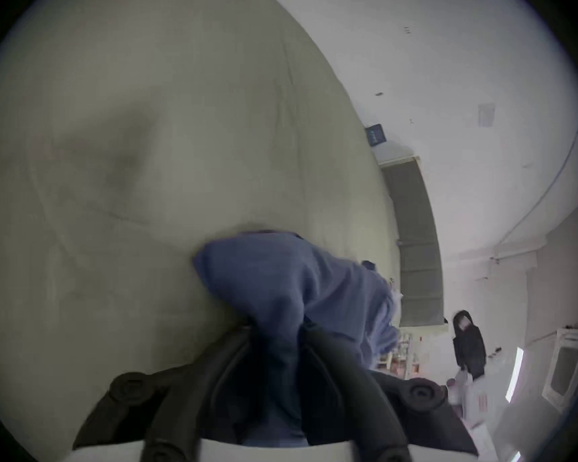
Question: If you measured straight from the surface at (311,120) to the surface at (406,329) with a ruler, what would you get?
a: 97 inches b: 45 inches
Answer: b

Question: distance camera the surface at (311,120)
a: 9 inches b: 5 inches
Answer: a

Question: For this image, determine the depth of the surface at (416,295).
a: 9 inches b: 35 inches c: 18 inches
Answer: b

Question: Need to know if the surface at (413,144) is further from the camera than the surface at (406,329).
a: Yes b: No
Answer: a

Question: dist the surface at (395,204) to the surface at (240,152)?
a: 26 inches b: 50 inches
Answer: b

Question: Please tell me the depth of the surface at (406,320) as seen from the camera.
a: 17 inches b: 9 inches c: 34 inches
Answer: c

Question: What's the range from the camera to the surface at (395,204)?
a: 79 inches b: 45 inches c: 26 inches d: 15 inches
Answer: b

